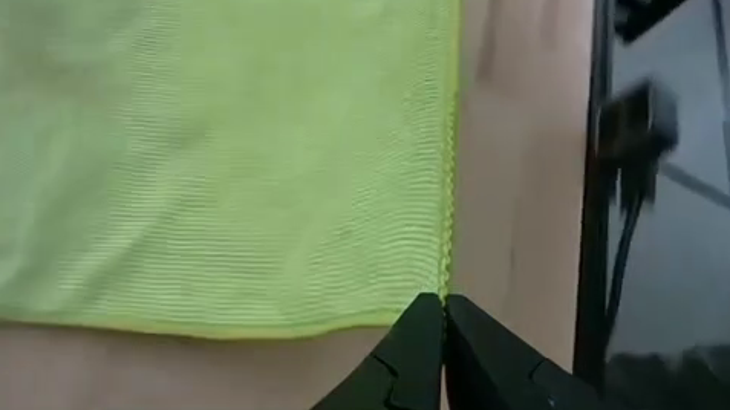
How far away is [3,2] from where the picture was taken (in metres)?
0.24

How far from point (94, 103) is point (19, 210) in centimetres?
5.7

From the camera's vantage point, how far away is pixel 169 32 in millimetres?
260

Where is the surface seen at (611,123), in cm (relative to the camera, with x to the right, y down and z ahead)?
(16.8, -5.6, 32.8)

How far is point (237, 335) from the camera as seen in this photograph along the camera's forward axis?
0.21 metres

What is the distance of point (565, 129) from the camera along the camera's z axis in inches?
13.62

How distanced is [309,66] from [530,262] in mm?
169

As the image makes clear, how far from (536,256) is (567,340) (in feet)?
0.17

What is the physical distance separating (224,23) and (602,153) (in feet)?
0.82

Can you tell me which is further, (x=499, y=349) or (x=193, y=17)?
(x=193, y=17)

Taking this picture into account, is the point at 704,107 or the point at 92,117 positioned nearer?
the point at 92,117

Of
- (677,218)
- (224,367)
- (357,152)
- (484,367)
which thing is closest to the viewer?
(484,367)

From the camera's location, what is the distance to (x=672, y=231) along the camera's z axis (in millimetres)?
1734

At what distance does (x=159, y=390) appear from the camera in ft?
0.66

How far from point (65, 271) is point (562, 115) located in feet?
1.02

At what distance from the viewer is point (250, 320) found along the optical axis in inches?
8.45

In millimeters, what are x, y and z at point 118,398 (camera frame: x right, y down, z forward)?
(-95, 75, 194)

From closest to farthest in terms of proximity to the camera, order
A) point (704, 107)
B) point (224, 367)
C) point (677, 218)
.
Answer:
1. point (224, 367)
2. point (677, 218)
3. point (704, 107)

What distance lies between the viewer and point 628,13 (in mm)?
701

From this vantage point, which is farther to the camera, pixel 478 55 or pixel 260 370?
pixel 478 55

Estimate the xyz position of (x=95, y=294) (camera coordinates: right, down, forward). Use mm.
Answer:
(-108, 36, 205)

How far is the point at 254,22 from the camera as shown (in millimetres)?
278

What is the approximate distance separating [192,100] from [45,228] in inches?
3.37
